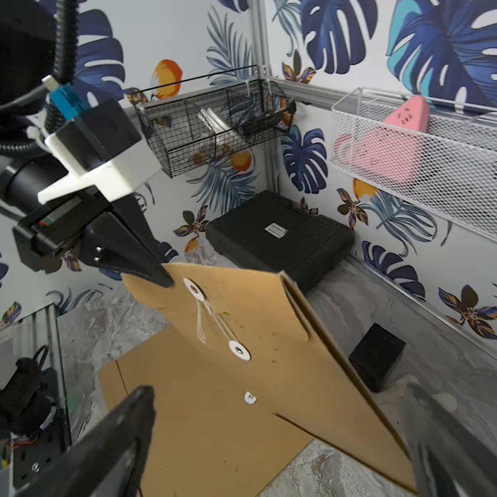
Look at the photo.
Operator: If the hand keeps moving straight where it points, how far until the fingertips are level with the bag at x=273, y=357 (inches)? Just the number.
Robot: 3.2
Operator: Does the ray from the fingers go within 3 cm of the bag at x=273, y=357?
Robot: No
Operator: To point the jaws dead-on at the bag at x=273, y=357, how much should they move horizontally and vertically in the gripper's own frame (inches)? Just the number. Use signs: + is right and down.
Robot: [-0.2, 2.7]
